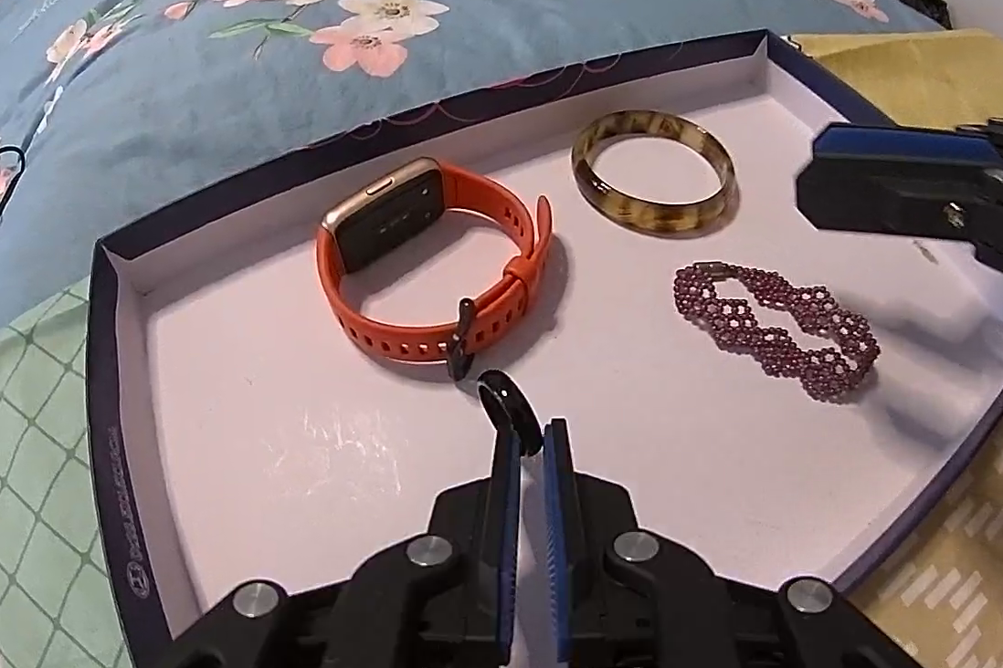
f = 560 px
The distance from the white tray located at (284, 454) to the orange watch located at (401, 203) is 8.4 cm.
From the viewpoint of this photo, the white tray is 14.0 cm away.
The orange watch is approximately 6.6 cm in width.
